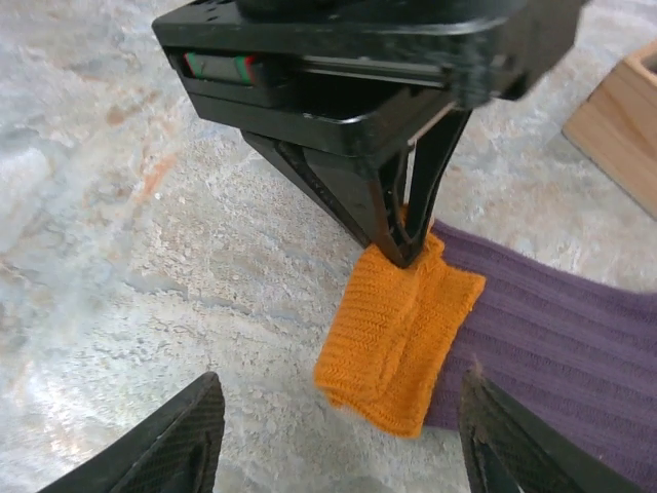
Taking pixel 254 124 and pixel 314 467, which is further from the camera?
pixel 314 467

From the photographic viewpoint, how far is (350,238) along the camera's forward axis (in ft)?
0.599

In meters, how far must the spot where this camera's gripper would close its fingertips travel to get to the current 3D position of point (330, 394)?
0.052

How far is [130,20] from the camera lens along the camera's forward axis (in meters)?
0.230

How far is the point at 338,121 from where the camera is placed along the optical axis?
84mm

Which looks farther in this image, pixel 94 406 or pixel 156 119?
pixel 156 119

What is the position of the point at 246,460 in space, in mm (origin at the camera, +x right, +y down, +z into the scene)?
(-30, 74, 139)

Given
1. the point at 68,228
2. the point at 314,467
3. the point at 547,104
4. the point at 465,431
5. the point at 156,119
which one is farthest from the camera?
the point at 547,104

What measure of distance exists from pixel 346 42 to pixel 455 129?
7.0 centimetres

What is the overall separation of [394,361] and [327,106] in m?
0.096

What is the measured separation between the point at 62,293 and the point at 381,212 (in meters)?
0.132

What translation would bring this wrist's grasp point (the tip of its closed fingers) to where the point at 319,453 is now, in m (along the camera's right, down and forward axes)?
(-0.007, 0.039, 0.047)

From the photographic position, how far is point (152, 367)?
14.8 cm

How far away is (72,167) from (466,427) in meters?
0.191

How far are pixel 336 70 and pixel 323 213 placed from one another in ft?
0.358

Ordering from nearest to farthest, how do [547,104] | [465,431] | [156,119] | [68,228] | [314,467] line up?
[465,431], [314,467], [68,228], [156,119], [547,104]

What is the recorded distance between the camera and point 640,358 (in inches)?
6.80

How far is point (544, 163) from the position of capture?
0.218 metres

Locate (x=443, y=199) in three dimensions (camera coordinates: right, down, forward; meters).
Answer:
(0.055, -0.023, 0.199)

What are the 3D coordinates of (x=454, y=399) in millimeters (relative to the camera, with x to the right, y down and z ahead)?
(47, 58, 153)

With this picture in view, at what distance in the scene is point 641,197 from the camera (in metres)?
0.211

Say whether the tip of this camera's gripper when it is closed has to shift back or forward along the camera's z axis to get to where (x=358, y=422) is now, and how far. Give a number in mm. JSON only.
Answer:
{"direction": "forward", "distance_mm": 54}

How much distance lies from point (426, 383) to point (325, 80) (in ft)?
0.353

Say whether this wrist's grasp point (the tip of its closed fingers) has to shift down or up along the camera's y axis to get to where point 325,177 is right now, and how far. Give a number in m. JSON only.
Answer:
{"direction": "up", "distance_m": 0.053}

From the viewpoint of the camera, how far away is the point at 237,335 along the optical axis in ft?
0.517

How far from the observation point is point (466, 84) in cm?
6.2

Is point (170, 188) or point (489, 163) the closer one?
point (170, 188)
